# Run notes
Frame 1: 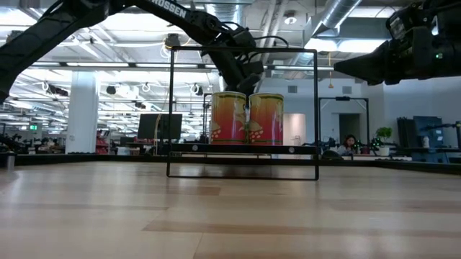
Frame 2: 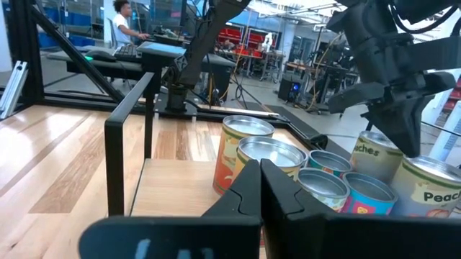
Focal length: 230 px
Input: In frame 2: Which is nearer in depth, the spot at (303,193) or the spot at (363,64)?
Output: spot at (303,193)
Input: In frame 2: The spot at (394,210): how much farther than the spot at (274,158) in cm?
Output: 6.7
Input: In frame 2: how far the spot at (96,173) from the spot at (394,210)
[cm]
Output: 45.2
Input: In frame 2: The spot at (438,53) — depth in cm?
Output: 24.9
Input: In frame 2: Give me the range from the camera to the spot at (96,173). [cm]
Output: 39.5
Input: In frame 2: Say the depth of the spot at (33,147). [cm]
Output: 43.5
